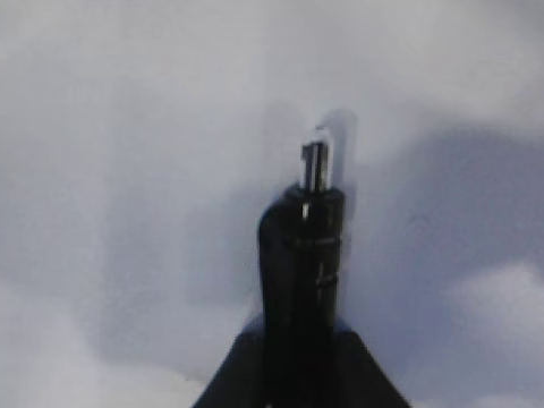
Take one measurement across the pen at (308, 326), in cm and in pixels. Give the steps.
Real size ~ 1.4 cm
Edge pixels: (264, 323), (333, 329)
Apparent size = sqrt((333 - 264)**2 + (329 - 323)**2) = 69 px
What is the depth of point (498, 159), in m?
0.104
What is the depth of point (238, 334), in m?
0.118
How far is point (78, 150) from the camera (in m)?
0.108
